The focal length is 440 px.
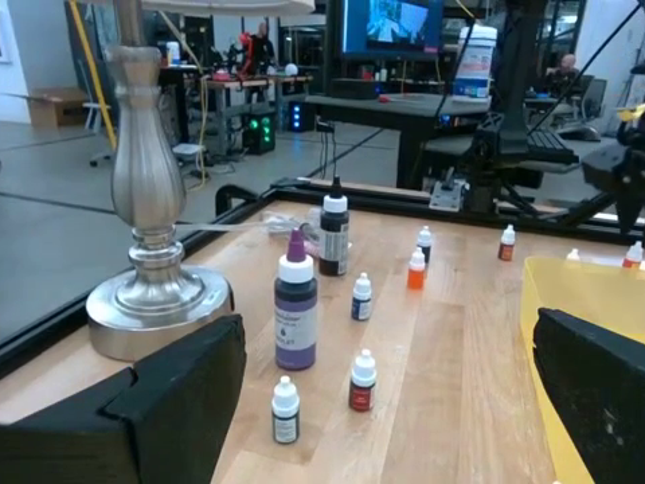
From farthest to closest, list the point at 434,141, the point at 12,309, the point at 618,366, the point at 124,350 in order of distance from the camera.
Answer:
the point at 12,309 → the point at 434,141 → the point at 124,350 → the point at 618,366

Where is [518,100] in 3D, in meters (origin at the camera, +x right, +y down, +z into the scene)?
(0.294, -0.213, 0.636)

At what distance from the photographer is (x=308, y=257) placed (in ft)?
1.11

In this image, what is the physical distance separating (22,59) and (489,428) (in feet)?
18.84

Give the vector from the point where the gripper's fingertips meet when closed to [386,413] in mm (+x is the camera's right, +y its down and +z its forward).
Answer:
(31, 107, 210)

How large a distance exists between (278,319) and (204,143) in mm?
4228

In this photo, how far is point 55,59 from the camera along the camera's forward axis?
192.62 inches

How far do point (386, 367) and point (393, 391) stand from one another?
31 mm

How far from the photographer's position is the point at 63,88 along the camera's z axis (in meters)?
5.01

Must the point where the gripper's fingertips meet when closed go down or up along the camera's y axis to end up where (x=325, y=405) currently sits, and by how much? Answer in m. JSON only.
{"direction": "down", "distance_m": 0.103}

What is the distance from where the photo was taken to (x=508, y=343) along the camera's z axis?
1.326 feet

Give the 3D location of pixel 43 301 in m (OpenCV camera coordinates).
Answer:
(-1.206, 0.260, 1.936)

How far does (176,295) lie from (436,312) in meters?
0.26

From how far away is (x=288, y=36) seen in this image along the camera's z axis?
4.34 m

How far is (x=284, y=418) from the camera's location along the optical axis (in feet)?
0.94

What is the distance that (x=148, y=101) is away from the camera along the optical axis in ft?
1.12

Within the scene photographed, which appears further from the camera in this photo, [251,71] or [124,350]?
[251,71]

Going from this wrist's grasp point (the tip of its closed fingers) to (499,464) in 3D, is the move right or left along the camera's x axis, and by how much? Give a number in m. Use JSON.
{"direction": "right", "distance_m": 0.100}

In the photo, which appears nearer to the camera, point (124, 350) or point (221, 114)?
point (124, 350)

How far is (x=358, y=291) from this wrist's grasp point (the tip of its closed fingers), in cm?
32.9

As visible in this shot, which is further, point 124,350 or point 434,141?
point 434,141

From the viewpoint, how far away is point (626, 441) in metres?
0.07

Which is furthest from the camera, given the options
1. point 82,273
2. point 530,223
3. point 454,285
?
point 82,273

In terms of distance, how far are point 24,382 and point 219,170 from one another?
342.9 centimetres

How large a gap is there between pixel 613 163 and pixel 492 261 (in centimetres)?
18.9

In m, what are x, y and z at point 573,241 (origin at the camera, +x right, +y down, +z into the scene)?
(0.395, -0.001, 0.661)

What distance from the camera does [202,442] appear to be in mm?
82
